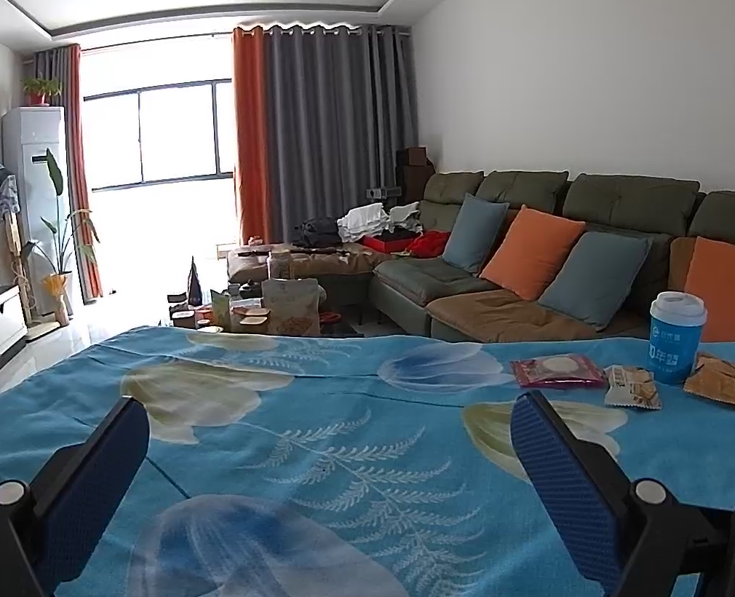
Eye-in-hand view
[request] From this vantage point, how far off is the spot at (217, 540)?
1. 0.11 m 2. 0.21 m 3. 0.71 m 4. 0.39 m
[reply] 2
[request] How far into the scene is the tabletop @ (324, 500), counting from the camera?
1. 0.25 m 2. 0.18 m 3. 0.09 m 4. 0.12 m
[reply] 1
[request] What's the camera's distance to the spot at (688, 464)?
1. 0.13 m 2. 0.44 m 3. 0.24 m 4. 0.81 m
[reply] 3
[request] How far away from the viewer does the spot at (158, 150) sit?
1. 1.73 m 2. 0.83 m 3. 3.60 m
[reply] 3
